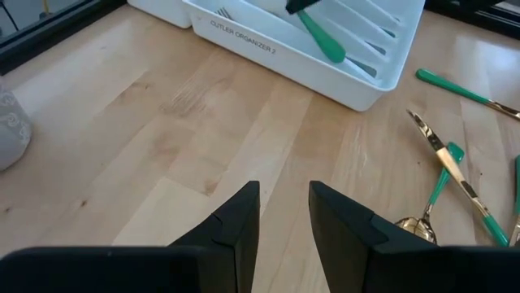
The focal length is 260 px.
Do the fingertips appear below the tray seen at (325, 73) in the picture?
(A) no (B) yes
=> (B) yes
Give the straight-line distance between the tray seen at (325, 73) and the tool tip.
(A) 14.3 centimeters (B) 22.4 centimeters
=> (B) 22.4 centimeters
